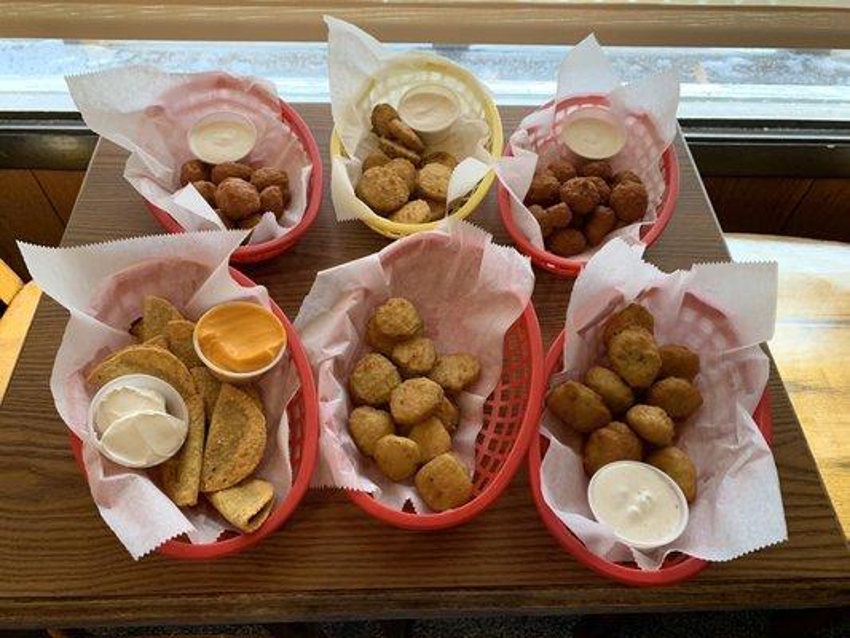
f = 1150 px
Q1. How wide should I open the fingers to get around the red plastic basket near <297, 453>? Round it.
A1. I'd say 0.15 m.

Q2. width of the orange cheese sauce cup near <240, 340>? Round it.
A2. Looks like 0.06 m.

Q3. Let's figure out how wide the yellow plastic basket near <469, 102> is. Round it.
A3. 0.14 m or so.

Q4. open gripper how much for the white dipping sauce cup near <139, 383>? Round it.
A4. Somewhere near 0.06 m.

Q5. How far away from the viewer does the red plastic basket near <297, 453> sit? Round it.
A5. 0.74 m or so.

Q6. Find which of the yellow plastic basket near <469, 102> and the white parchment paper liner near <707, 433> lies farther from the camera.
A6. That's the yellow plastic basket.

